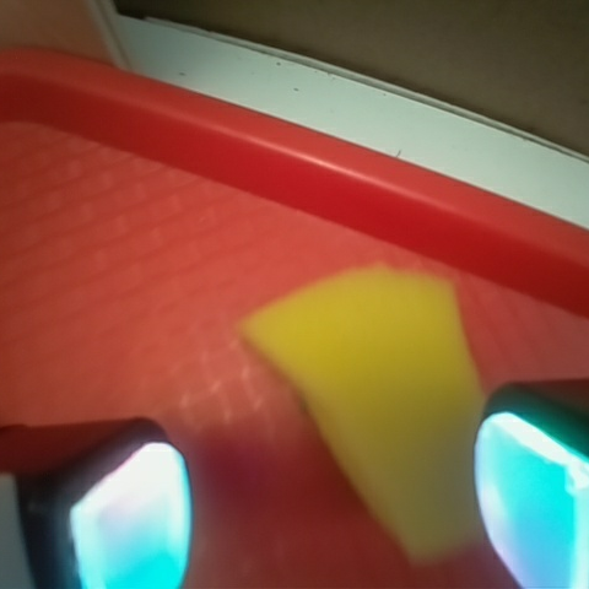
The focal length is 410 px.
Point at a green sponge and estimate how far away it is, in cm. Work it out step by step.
Pixel: (382, 392)
Edge pixels: (330, 449), (469, 349)
Size in the image = √((469 − 330)² + (449 − 349)²) = 171 px
Real size ≈ 4.6 cm
Depth = focal length × real size / size in the image = 410 × 4.6 / 171 = 11.0 cm
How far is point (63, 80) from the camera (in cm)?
11.1
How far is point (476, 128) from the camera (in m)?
0.138
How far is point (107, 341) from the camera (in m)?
0.103
